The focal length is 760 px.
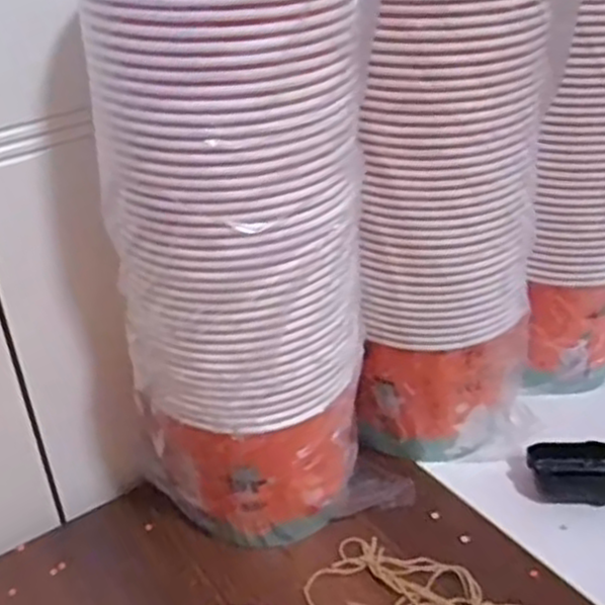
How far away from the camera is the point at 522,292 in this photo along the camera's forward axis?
63.1 cm

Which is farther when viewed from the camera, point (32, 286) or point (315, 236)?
point (32, 286)

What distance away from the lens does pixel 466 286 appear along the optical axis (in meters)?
0.59

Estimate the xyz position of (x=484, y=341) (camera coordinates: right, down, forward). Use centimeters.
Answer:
(14.5, 3.1, 61.7)

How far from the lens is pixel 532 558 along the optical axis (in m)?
0.60

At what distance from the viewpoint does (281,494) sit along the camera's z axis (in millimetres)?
577

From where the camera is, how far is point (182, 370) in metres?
0.51

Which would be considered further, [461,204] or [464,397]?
[464,397]

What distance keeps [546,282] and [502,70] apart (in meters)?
0.24

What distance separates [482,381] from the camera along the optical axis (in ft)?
2.12

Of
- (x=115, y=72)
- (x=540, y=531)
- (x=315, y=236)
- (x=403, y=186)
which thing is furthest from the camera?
(x=540, y=531)

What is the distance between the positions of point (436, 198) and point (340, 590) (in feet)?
0.97

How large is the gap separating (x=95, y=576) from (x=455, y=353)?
33.1cm

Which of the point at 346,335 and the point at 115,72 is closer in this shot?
the point at 115,72

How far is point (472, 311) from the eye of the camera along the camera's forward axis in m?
0.60

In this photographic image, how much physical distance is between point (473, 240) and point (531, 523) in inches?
9.43

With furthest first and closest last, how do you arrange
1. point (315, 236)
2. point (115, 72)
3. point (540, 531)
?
1. point (540, 531)
2. point (315, 236)
3. point (115, 72)

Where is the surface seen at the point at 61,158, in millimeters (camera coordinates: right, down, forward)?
(-176, -105, 547)

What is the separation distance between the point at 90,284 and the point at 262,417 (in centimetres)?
18.4

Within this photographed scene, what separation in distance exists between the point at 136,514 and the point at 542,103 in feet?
1.54

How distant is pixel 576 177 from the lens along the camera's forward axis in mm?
623

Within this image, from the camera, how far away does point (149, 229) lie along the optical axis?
0.47m

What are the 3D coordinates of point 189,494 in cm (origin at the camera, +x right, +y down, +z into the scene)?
(-9.0, 15.3, 61.8)
